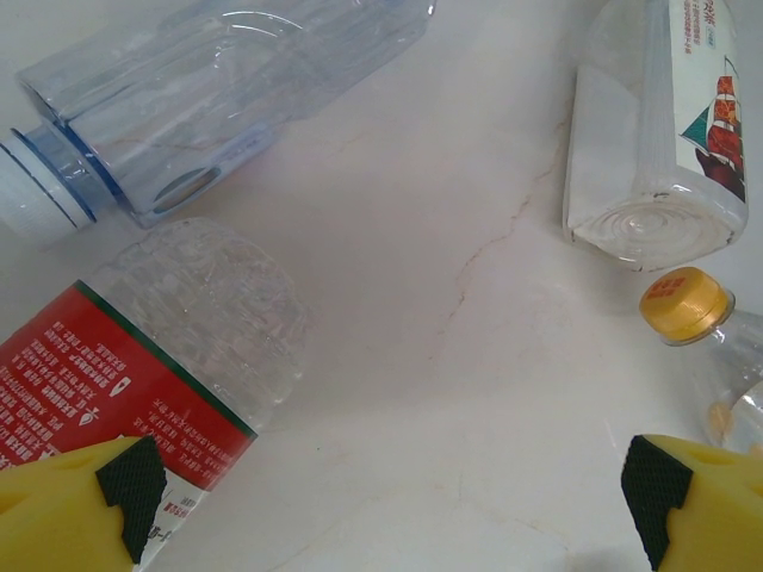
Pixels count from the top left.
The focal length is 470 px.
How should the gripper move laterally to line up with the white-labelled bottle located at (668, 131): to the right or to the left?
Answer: right
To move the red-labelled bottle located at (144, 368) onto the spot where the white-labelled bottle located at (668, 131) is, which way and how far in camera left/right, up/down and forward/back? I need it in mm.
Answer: 166 to the right, 79 up, 71 forward
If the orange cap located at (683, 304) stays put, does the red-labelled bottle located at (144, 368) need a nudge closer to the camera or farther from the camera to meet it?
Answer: farther
